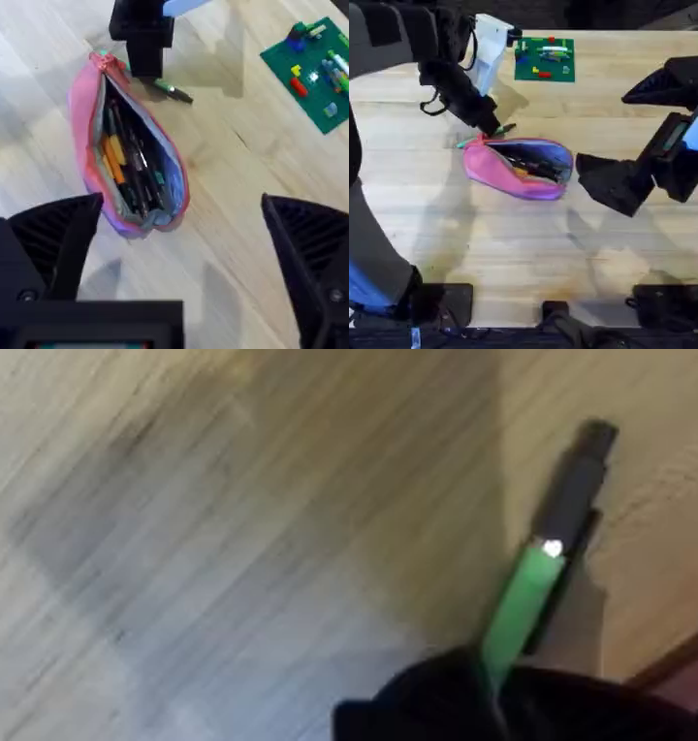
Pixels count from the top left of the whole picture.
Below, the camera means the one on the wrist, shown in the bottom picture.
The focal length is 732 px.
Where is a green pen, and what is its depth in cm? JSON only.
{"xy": [532, 579], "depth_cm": 19.4}
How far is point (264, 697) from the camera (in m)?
0.200
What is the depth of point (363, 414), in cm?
17.5
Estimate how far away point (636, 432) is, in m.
0.188
